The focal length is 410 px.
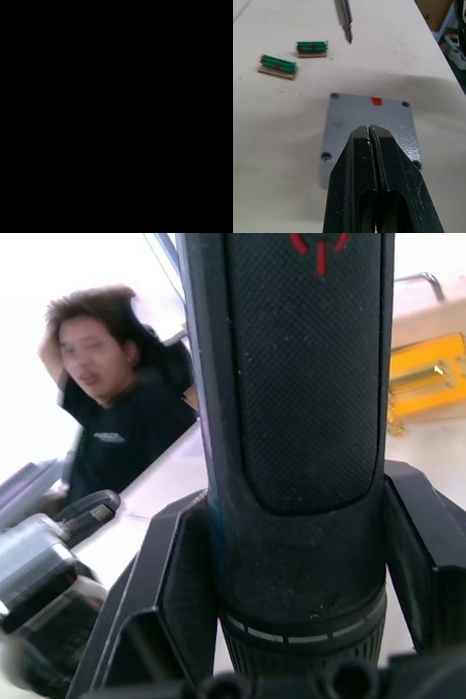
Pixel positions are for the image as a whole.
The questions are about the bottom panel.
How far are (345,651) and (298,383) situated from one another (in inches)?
2.09

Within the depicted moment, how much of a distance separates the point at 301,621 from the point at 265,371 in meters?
0.046

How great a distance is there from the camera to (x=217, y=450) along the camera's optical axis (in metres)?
0.067

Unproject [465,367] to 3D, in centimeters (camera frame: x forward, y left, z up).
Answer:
(36.9, -21.7, 9.3)

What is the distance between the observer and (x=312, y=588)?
0.245 ft

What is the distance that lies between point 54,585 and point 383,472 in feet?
0.593

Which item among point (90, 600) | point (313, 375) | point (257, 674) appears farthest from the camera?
point (90, 600)

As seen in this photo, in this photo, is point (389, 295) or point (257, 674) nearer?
point (389, 295)

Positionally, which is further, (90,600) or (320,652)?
(90,600)

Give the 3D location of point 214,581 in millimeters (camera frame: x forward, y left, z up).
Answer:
(84, 4, -23)

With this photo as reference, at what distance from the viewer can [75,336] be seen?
38.06 inches

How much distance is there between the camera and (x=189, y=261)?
5.9 cm

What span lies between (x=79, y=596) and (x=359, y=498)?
185 millimetres

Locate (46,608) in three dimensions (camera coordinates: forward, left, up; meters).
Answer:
(0.206, 0.091, -0.069)

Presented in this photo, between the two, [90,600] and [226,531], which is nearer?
[226,531]

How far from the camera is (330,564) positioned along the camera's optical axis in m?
0.073

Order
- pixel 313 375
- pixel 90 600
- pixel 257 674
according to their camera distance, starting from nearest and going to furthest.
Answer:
1. pixel 313 375
2. pixel 257 674
3. pixel 90 600

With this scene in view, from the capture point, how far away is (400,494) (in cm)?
7.2

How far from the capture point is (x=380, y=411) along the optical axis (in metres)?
0.067

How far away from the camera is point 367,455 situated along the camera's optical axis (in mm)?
68

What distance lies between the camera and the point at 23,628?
0.660 ft
